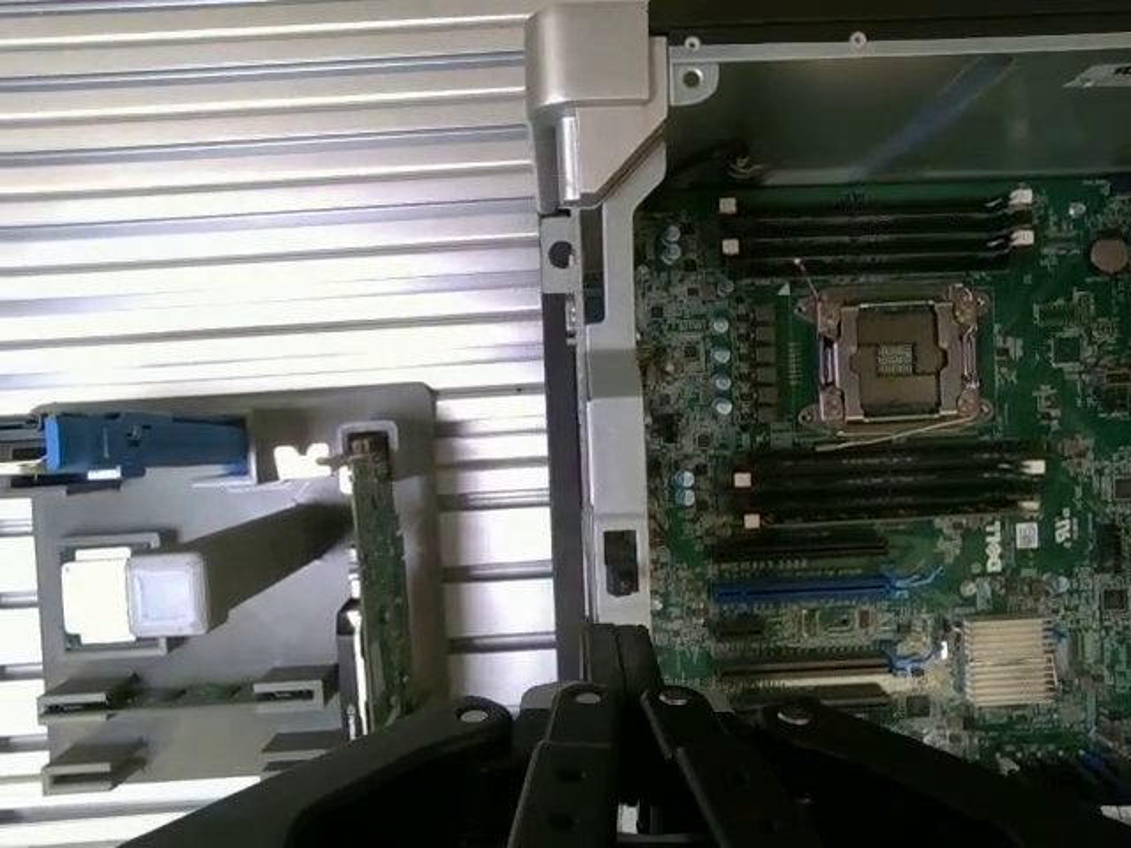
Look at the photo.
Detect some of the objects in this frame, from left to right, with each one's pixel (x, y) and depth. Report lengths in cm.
1. white square block: [166, 592], 23.4 cm
2. green circuit board card: [380, 553], 32.0 cm
3. metal computer case: [621, 96], 20.7 cm
4. blue plastic connector: [880, 585], 35.3 cm
5. green computer motherboard: [889, 426], 35.6 cm
6. silver heat sink: [1009, 661], 35.9 cm

